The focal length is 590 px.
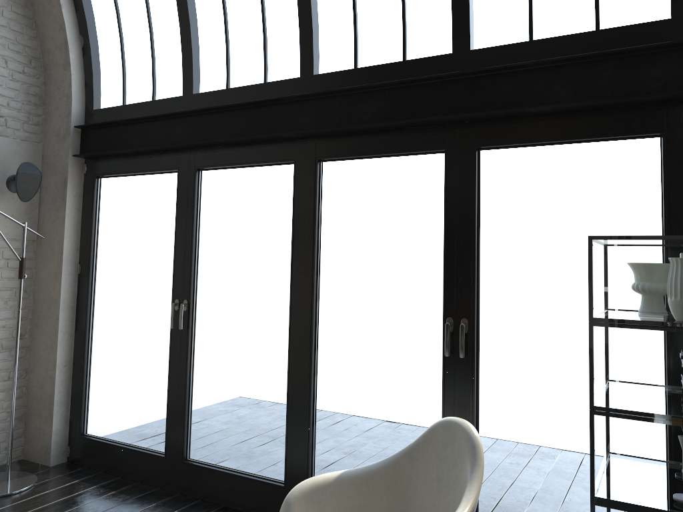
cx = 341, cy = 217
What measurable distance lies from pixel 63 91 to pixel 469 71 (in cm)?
335

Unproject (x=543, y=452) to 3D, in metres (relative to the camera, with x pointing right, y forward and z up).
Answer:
(1.76, 5.14, -2.04)

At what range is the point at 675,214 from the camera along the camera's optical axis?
2.72 m

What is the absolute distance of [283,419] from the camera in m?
6.03

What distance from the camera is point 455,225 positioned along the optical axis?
3227 mm

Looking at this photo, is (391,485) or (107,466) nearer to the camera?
(391,485)

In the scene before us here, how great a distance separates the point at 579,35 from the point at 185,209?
275 cm

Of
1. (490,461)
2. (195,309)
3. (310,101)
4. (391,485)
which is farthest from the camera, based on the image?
(490,461)

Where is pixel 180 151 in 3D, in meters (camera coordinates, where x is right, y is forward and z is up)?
(-1.17, 4.29, 0.48)

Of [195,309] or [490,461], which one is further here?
[490,461]

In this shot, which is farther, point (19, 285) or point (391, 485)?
point (19, 285)

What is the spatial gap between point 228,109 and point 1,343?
101 inches

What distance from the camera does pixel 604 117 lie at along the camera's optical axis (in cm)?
290

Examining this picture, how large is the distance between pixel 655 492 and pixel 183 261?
3.15 meters

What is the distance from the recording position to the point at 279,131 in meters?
3.80

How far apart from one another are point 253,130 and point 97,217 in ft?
5.50

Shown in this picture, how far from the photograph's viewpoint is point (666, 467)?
2.23 metres

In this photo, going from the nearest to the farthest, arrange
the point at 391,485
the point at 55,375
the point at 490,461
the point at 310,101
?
the point at 391,485 → the point at 310,101 → the point at 55,375 → the point at 490,461

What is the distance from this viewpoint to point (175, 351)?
13.6 ft

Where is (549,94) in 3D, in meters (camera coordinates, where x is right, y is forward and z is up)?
(1.06, 3.00, 0.63)

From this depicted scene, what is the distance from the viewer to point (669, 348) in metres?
2.69

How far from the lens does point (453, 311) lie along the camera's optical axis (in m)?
3.19

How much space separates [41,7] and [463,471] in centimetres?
463
